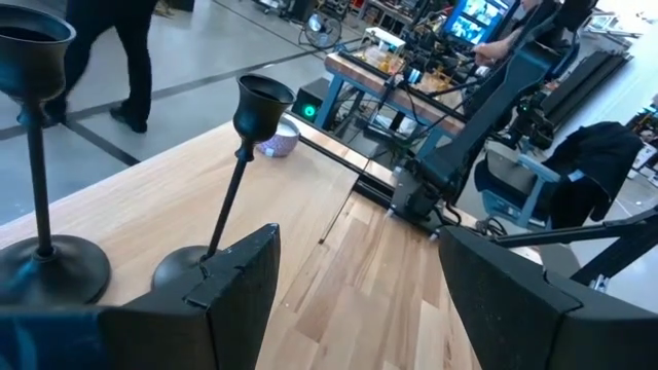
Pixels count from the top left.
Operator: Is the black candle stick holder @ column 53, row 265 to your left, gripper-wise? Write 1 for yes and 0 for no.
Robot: 1
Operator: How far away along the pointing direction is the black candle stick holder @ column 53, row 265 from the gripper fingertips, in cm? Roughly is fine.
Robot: Approximately 8 cm
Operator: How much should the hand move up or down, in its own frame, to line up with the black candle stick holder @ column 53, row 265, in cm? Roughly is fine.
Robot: Down by 6 cm
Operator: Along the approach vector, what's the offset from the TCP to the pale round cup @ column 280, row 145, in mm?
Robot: Approximately 332 mm
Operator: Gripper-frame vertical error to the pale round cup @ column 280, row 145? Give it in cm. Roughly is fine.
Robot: Down by 4 cm
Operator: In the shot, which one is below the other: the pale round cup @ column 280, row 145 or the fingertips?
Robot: The fingertips
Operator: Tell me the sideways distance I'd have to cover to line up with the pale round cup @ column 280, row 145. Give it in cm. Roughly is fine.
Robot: Left by 8 cm
